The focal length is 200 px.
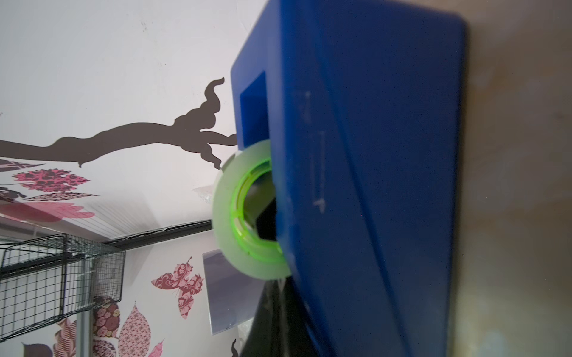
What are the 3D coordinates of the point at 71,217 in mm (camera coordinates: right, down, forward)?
(-485, 99, 466)

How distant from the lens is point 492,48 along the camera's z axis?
62mm

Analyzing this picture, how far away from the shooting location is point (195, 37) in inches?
7.67

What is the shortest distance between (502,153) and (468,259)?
37 millimetres

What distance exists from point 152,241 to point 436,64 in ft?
2.956

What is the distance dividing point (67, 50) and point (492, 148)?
300mm

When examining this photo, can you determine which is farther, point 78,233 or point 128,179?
point 78,233

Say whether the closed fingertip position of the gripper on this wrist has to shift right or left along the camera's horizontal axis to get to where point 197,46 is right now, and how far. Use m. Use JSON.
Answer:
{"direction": "left", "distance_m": 0.084}

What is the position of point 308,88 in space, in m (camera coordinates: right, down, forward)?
(0.007, -0.020, 0.050)

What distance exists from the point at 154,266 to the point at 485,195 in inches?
35.60

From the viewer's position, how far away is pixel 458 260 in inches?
3.02

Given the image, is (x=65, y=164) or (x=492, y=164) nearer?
(x=492, y=164)

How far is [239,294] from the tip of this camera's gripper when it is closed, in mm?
165

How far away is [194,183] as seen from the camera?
49.0 centimetres

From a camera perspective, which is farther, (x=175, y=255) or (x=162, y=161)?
(x=175, y=255)

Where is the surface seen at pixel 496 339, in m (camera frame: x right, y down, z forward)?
(0.076, 0.054, 0.070)

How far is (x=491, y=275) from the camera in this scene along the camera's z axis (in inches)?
2.73

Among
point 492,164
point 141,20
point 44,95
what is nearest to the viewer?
point 492,164

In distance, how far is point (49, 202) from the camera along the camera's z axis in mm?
383

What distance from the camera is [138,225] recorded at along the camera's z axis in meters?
0.665

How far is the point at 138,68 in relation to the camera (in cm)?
20.9

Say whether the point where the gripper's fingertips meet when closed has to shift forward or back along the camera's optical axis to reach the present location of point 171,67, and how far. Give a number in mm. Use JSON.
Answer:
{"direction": "forward", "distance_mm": 122}

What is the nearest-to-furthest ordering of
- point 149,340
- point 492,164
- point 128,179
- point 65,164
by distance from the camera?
1. point 492,164
2. point 65,164
3. point 128,179
4. point 149,340

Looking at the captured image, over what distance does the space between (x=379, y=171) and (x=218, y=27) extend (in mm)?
205

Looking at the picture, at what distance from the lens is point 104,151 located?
12.10 inches

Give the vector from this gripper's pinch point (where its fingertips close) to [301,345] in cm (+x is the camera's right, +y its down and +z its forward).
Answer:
(0.6, -0.4, -3.8)

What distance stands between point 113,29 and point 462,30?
244 millimetres
